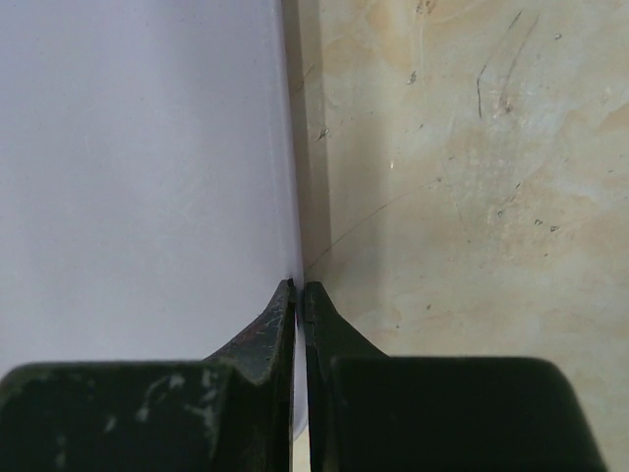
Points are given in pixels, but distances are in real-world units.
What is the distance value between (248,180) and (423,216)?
64mm

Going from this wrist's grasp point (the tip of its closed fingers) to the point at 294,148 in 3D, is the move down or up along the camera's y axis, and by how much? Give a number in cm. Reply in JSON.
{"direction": "up", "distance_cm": 5.2}

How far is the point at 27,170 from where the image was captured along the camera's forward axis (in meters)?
0.156

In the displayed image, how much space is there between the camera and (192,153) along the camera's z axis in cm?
14.1

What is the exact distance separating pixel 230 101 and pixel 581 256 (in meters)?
0.131

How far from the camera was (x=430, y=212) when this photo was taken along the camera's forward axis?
13.4cm

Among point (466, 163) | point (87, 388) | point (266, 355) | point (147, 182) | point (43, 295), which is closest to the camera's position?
point (87, 388)

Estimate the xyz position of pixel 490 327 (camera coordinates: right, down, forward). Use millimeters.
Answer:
(66, 33, 144)

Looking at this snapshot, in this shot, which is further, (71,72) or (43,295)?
(43,295)

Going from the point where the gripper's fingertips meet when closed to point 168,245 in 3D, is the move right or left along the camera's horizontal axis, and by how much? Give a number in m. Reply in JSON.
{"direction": "left", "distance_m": 0.055}

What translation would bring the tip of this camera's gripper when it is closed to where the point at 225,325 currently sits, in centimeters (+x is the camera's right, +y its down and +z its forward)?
(-3.4, 1.7, 1.4)

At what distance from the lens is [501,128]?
121 mm

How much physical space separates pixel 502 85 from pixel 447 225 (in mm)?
47

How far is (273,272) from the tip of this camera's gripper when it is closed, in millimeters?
14

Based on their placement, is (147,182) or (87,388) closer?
(87,388)

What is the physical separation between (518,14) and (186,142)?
0.114 m

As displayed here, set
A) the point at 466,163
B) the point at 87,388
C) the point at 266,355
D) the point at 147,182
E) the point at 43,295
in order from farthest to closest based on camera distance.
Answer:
the point at 43,295 > the point at 147,182 > the point at 466,163 > the point at 266,355 > the point at 87,388

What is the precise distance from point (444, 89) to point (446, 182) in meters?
0.030

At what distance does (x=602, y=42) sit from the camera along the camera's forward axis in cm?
10.9

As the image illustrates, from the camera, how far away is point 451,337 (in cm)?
14.8

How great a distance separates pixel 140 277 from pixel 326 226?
0.084 metres

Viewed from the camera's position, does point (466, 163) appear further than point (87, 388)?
Yes

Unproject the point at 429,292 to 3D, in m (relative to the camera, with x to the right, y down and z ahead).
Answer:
(0.043, 0.020, 0.144)

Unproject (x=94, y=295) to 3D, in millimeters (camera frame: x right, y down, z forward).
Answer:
(-98, 25, 171)

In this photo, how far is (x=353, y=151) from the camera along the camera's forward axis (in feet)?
0.433

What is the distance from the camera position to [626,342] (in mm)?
136

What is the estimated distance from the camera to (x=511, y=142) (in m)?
0.122
